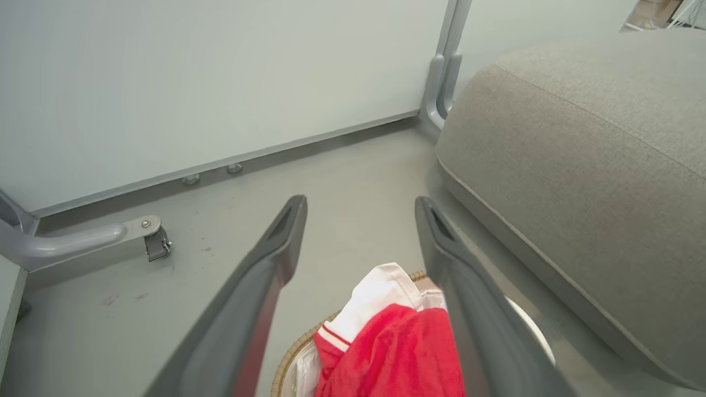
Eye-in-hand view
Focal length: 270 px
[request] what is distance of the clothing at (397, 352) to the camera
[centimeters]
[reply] 29.2
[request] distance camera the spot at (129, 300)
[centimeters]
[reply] 46.7
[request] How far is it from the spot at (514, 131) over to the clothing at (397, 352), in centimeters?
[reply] 36.6
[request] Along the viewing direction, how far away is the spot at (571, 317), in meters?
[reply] 0.490
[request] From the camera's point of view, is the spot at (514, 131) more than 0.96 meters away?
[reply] No
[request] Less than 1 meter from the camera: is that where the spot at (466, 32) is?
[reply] Yes
